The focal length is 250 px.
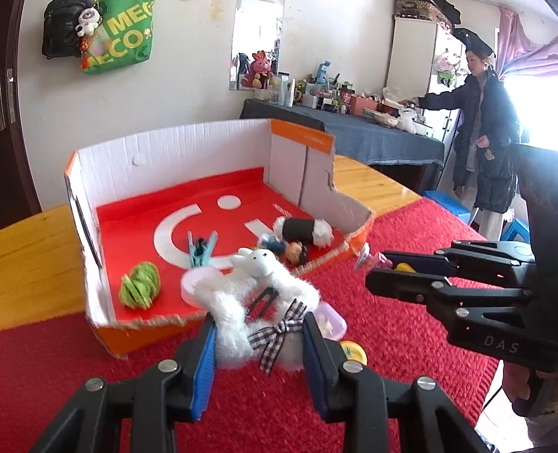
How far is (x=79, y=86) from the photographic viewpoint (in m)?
0.79

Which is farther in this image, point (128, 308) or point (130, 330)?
point (128, 308)

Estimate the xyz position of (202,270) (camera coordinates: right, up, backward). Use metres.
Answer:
(-0.066, -0.038, -0.210)

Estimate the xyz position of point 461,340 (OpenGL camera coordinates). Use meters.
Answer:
(0.091, -0.052, -0.090)

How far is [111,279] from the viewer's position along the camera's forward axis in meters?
0.20

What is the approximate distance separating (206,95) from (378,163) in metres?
0.96

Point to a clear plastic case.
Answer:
[329, 320]

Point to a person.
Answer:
(482, 133)

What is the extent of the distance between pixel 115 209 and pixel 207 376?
281mm

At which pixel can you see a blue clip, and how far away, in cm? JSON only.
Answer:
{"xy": [199, 250], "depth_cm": 24.1}

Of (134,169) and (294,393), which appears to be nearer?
(294,393)

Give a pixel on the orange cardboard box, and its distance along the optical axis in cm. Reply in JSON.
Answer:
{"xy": [144, 332], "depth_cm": 13.8}

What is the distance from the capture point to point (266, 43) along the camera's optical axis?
1.19m

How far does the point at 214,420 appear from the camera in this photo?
0.12 metres

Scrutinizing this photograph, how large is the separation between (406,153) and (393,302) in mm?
1269

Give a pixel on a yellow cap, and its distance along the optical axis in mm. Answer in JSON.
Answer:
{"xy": [354, 350], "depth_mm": 169}

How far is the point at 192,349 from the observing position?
0.270 ft

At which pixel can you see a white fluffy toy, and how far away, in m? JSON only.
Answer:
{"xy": [254, 299], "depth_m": 0.116}

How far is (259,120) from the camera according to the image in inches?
13.88

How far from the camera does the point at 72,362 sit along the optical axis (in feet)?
0.42

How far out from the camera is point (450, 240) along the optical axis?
354mm

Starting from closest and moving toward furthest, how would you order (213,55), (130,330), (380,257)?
(130,330) < (380,257) < (213,55)

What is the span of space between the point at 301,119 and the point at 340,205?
0.79 metres
